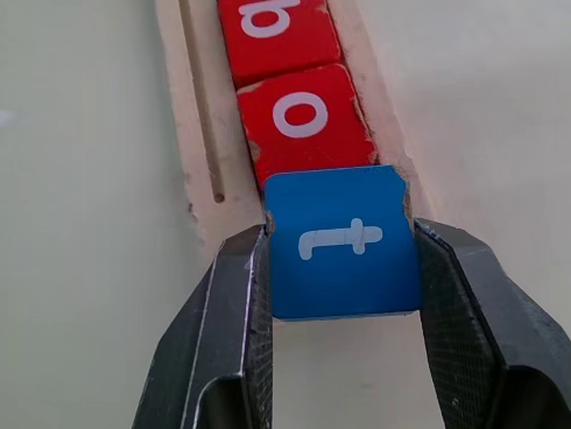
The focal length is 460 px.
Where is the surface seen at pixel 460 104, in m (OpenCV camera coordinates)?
(0.052, -0.033, 0.134)

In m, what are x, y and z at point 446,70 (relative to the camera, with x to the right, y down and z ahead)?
(0.049, -0.044, 0.138)

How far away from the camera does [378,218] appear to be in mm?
96

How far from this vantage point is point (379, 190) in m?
0.100

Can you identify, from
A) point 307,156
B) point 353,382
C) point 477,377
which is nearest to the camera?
point 477,377

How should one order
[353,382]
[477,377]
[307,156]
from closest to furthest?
[477,377], [353,382], [307,156]

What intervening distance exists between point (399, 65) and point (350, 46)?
17 millimetres

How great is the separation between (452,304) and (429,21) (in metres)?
0.107

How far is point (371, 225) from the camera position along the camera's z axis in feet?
0.313

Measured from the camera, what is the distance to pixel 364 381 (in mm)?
90

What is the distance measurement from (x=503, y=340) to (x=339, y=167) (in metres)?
0.067

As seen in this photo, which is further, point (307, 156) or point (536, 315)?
point (307, 156)

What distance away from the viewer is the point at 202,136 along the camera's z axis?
0.129 metres

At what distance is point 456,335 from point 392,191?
38 millimetres

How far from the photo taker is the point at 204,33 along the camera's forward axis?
0.458 ft

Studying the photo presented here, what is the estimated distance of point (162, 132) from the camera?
5.30 inches

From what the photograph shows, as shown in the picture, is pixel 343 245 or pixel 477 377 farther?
pixel 343 245

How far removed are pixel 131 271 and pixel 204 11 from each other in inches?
3.22

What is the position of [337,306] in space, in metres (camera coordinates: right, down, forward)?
(0.010, 0.018, 0.092)

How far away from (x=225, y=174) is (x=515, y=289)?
80 mm

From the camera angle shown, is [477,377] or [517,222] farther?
[517,222]

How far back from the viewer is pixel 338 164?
11.9cm

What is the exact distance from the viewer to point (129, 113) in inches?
5.39
